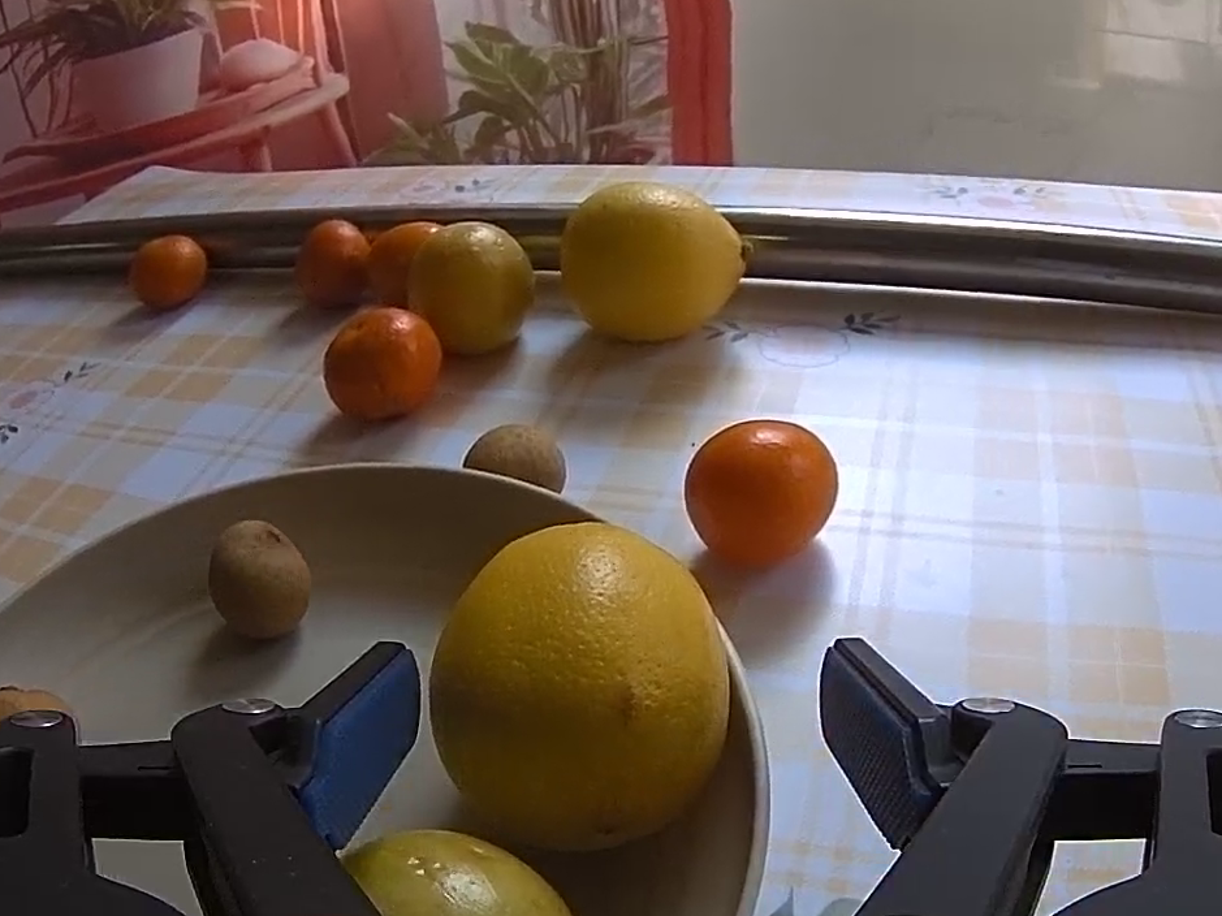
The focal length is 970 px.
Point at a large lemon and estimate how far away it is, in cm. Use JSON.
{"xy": [582, 681], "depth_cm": 15.1}
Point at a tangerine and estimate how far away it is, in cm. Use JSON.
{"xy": [763, 482], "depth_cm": 23.2}
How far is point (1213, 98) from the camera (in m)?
1.20
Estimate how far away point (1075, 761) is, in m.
0.09
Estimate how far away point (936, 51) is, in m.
1.29
